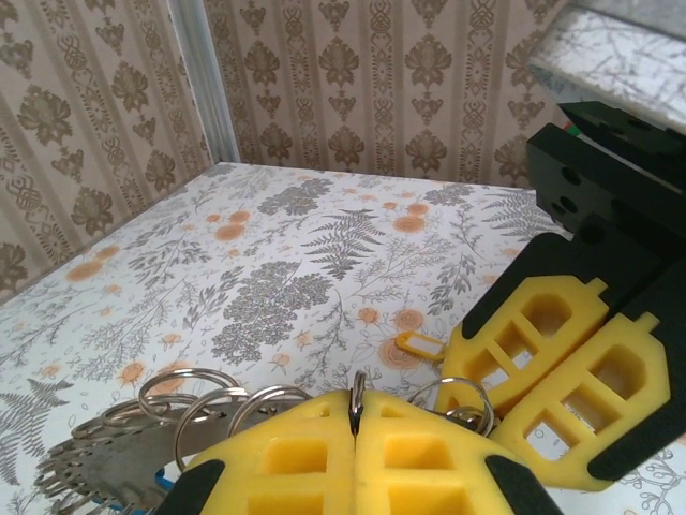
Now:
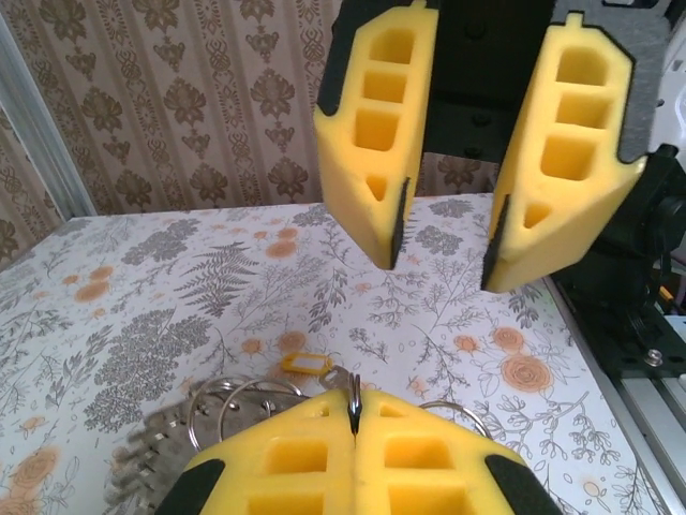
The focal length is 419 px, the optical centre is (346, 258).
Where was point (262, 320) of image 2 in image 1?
[381, 291]
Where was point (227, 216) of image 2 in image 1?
[359, 181]
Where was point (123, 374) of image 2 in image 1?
[248, 315]
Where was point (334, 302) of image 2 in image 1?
[459, 288]
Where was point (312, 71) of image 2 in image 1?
[475, 40]
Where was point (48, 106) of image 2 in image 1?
[217, 56]
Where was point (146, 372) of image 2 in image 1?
[268, 317]
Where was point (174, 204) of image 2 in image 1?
[309, 162]
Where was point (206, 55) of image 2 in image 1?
[368, 15]
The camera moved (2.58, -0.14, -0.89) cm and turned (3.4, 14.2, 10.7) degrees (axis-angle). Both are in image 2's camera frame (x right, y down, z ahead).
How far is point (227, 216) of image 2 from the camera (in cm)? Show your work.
In image 1: (359, 181)
Lens distortion: small
Without the rotation = (359, 181) rotated by (-3.4, -14.2, -10.7) degrees = (242, 213)
Parallax in x = 242 - 227 = 15 px
Pixels from centre = 242 - 346 = -104 px
Depth = (focal length * move right - pixels from centre * move ahead) / parallax = (419 * 2.58 - (-104) * (-0.89)) / 15 = (1081.02 - 92.56) / 15 = 988.46 / 15 = 65.9 cm
